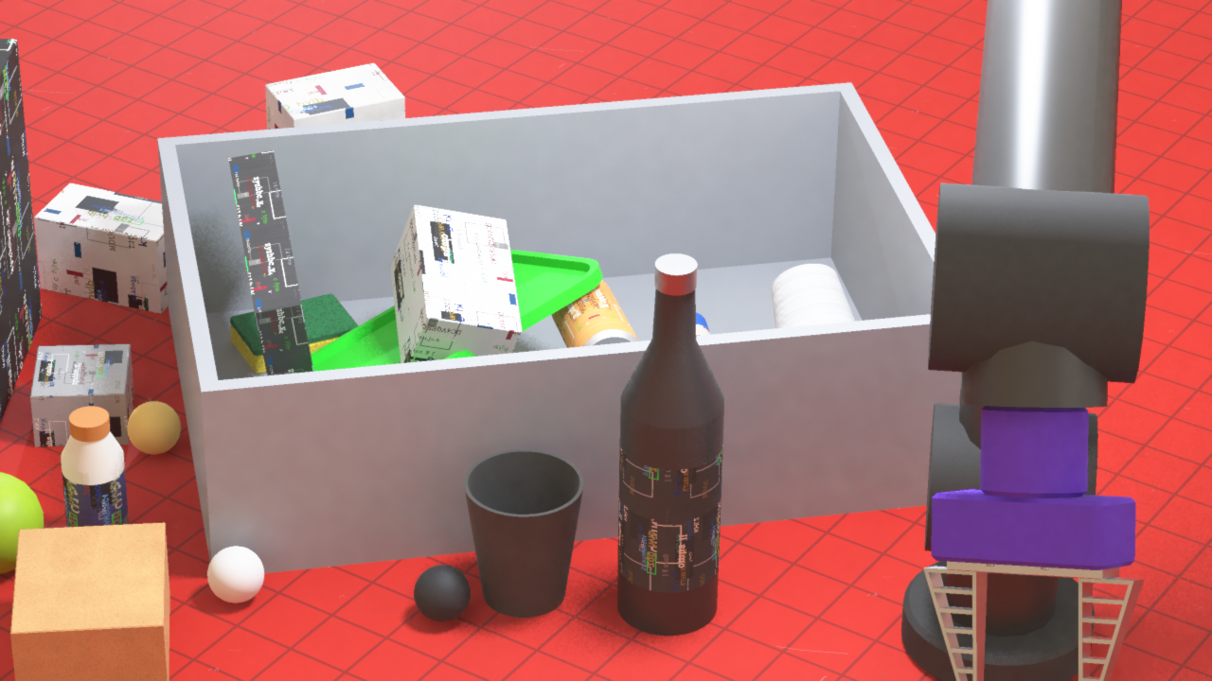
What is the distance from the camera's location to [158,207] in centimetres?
291.9

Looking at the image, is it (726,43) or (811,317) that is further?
(726,43)

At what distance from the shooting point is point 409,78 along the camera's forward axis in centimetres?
328.9

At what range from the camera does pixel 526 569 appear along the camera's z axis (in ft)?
8.235

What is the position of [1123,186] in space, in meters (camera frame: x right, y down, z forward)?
(0.479, -0.143, 3.122)

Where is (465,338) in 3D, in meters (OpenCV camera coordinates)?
(-0.110, -0.002, 2.625)

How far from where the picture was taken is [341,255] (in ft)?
9.516

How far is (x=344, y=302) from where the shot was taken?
2923mm

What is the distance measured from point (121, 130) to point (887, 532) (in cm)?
94.3

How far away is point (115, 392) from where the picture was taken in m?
2.709

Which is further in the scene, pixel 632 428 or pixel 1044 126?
pixel 632 428

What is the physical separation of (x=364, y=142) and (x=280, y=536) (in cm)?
42.3

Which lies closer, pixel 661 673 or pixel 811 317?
pixel 661 673

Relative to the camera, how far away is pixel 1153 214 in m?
3.078

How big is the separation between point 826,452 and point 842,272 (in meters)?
0.367

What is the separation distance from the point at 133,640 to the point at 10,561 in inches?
7.06

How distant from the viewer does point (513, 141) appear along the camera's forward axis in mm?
2874
